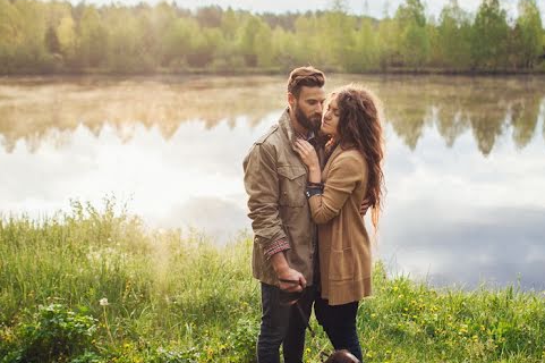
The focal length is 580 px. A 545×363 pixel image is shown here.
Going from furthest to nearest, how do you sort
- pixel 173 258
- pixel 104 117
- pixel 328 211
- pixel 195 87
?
pixel 195 87 → pixel 104 117 → pixel 173 258 → pixel 328 211

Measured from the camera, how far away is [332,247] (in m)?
3.91

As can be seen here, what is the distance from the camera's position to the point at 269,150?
12.6 ft

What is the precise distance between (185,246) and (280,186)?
6340 mm

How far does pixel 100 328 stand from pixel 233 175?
13.4 meters

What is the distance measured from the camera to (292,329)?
13.9ft

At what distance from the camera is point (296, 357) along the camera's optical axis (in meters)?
4.42

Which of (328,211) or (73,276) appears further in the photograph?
(73,276)

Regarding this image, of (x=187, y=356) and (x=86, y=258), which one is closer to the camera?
(x=187, y=356)

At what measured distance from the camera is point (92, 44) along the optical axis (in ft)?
243

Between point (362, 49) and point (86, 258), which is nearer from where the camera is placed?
point (86, 258)

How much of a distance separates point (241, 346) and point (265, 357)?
137cm

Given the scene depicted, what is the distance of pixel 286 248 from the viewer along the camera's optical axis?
12.5ft

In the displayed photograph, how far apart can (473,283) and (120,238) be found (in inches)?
247

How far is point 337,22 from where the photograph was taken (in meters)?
69.9

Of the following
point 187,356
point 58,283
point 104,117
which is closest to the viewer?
point 187,356

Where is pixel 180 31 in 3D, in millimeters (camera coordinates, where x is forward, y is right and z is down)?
(79347, -12130, -20152)

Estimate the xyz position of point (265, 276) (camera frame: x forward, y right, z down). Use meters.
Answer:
(4.00, -0.04, 0.65)

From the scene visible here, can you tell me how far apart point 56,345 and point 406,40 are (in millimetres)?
67643

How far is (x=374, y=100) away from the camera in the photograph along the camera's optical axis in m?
3.90

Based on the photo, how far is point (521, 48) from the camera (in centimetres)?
6904

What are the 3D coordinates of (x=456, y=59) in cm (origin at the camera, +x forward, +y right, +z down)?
(7032, 2282, -1515)

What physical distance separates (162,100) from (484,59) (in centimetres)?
4378
